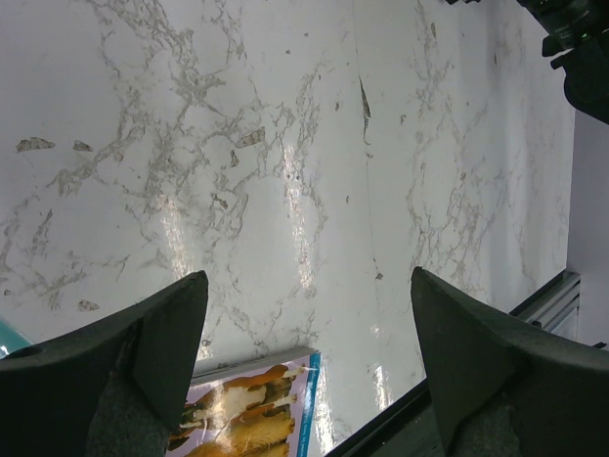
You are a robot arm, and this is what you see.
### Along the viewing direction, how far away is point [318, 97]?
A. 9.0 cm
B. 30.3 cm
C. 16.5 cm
B

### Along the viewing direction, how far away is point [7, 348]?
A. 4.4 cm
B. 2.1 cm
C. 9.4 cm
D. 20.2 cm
D

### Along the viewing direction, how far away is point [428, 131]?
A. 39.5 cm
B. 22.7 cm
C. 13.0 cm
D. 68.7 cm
A

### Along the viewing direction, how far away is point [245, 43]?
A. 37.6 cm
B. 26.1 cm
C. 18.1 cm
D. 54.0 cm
B

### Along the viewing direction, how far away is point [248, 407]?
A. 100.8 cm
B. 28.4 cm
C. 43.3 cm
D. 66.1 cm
B

